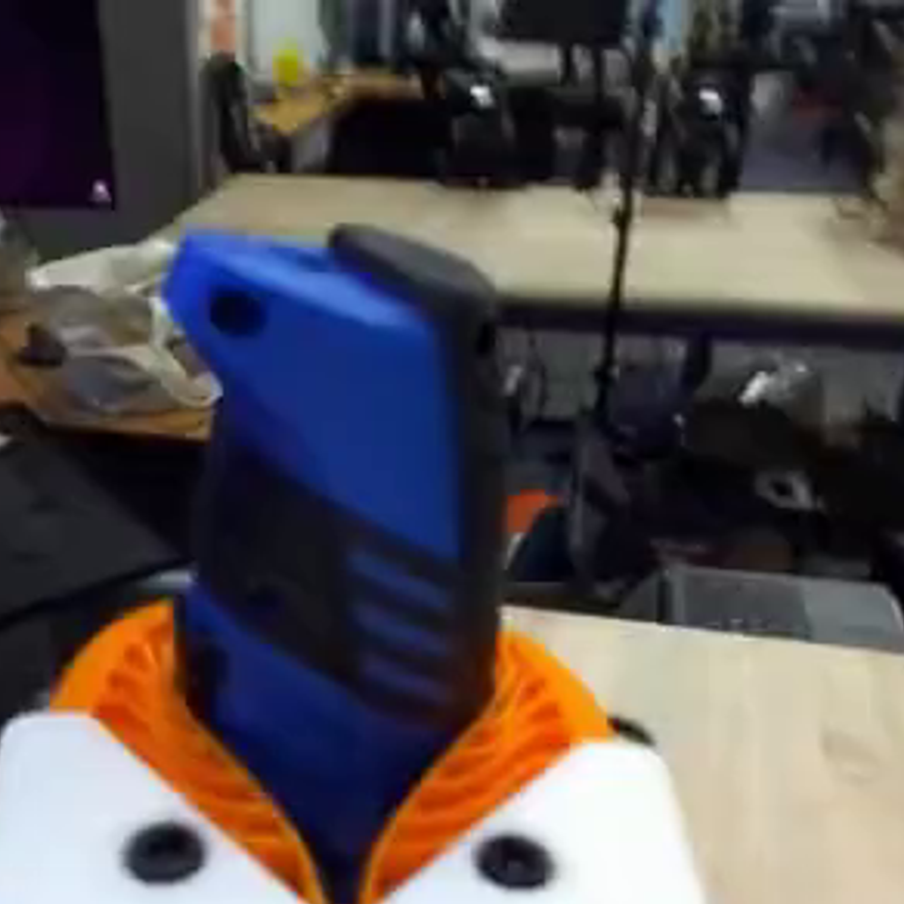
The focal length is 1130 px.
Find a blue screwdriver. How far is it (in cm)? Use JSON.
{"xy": [345, 530], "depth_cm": 16.3}
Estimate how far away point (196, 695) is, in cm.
17.4
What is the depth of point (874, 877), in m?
0.656
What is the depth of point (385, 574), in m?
0.165
